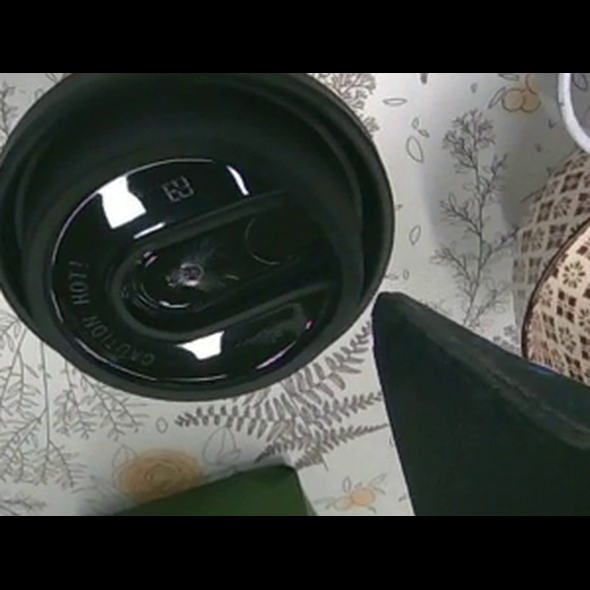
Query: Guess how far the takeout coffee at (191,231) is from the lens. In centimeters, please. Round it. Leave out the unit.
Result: 15
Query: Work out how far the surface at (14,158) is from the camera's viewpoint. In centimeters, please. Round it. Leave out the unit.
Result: 15
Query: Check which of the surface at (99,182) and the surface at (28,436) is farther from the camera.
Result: surface at (28,436)
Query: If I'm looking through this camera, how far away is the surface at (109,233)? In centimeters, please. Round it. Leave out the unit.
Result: 15
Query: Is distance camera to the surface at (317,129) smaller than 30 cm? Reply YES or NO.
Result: YES
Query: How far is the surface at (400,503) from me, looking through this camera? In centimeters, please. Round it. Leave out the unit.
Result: 40
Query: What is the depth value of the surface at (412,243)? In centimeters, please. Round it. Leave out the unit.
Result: 30
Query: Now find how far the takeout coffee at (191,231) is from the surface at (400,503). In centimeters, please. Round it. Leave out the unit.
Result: 28
